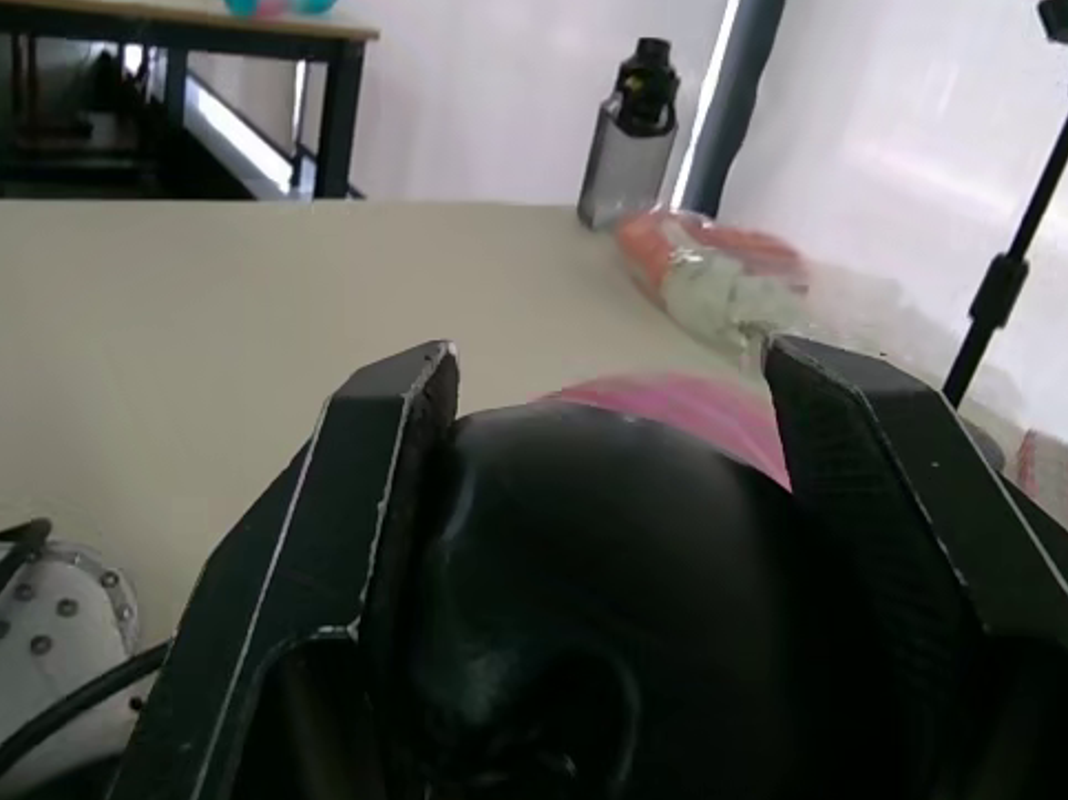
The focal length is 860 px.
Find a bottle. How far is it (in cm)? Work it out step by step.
Location: (629, 133)
Opposite edges: (612, 222), (658, 38)
Apparent size = √((658 - 612)² + (222 - 38)²) = 190 px
True size ≈ 20.5 cm
Distance from the camera = focal length × true size / apparent size = 860 × 20.5 / 190 = 92.8 cm
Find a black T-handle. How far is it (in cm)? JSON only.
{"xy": [580, 608], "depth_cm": 6.3}
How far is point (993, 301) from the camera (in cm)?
61.0
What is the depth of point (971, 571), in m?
0.06
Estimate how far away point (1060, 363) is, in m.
0.81
